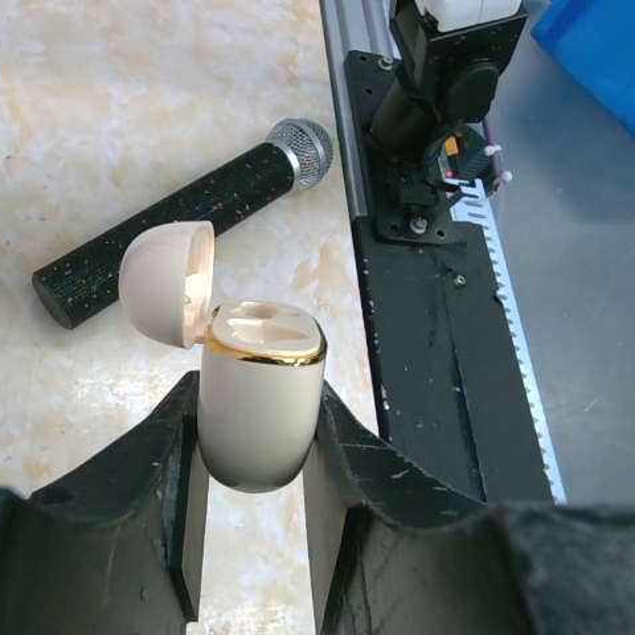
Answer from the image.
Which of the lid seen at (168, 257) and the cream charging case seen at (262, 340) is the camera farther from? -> the lid
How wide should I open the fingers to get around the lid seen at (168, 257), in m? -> 0.021 m
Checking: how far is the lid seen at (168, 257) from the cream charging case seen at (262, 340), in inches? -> 1.3 in
